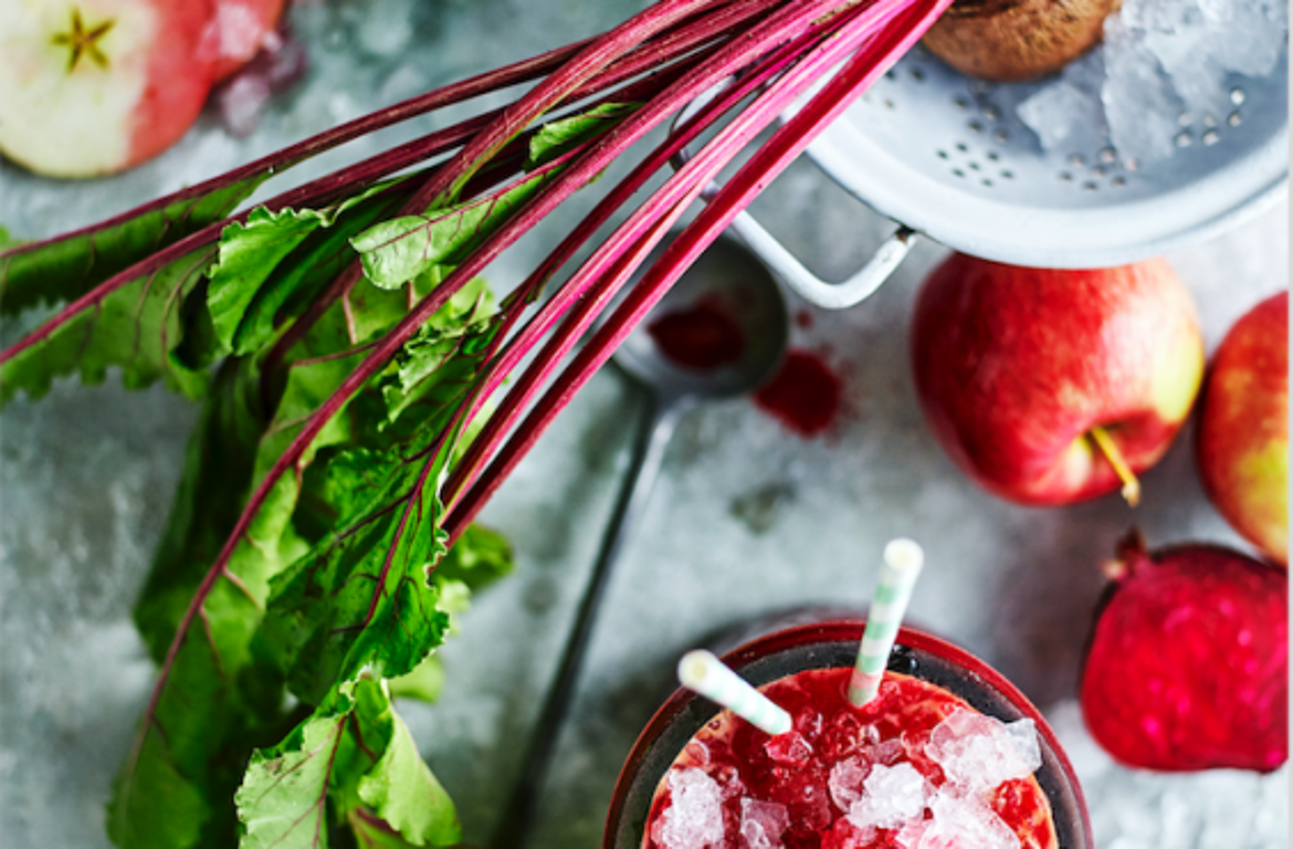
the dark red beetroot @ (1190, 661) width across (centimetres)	6
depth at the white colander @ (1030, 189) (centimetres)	36
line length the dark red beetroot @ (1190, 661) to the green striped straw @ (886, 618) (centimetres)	17
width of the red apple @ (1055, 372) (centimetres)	8
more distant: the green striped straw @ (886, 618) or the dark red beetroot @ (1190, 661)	dark red beetroot
